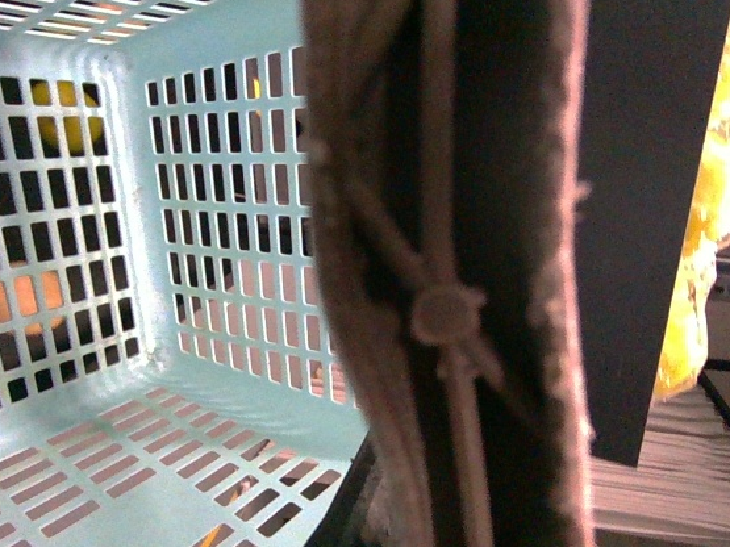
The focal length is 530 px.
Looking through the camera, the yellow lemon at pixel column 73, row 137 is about 30cm away.
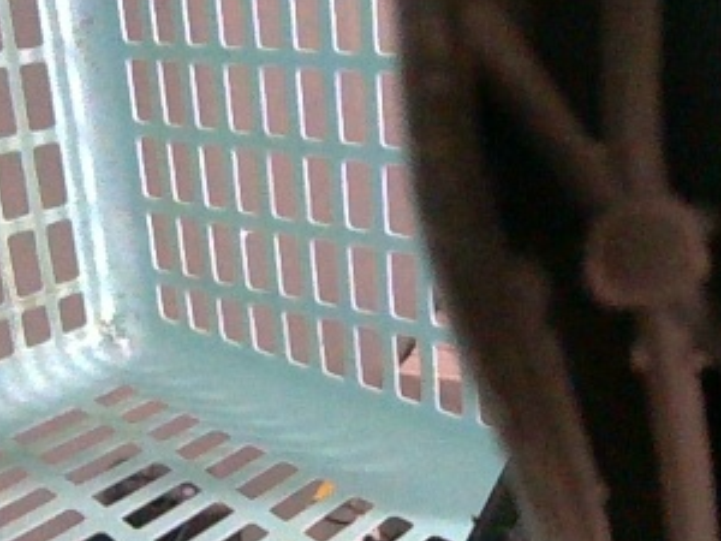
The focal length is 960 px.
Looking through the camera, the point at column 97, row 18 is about 33cm away.
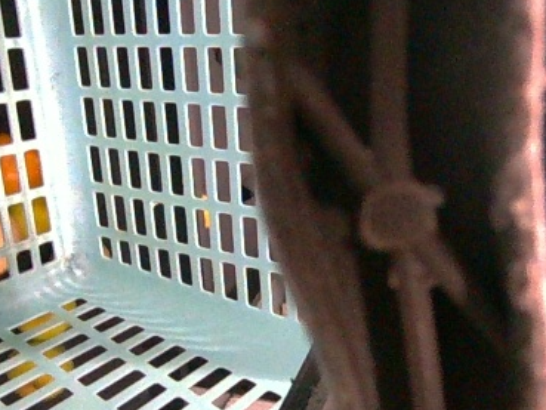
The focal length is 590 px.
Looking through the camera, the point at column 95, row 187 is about 35cm away.
